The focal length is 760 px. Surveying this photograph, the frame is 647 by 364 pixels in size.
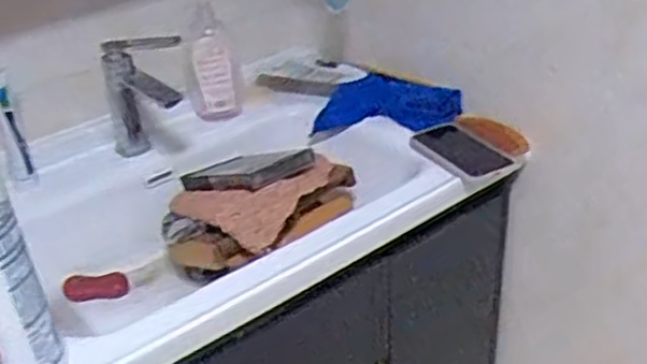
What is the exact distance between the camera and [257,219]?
1016 millimetres

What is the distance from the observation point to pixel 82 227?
44.53 inches

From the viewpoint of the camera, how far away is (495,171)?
1.055 metres

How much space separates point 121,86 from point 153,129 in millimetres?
108

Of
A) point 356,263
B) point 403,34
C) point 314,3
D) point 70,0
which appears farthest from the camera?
point 403,34

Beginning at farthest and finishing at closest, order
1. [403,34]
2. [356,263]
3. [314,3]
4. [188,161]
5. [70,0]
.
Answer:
[403,34] > [314,3] > [188,161] > [70,0] > [356,263]

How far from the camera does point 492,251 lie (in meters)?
1.231

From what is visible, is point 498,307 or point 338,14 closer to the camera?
point 498,307

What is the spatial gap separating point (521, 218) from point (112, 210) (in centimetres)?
62.6

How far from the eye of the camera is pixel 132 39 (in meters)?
1.135

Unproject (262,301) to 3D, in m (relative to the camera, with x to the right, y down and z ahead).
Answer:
(-0.070, 0.138, 0.872)

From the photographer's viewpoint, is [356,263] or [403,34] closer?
[356,263]

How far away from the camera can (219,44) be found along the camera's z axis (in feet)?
4.129

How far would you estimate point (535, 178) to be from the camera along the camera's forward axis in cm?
112.9

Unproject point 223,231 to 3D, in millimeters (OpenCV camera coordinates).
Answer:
(-136, 68, 1029)

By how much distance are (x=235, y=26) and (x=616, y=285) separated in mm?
711

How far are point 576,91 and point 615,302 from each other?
11.45 inches

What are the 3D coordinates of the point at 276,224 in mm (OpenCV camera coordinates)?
(-63, 59, 1021)

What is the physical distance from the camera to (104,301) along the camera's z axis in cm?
109.5

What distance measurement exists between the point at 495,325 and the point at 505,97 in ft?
1.411

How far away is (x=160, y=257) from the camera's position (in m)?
1.177

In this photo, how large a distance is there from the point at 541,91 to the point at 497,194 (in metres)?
0.168

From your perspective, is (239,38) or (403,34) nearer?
(239,38)
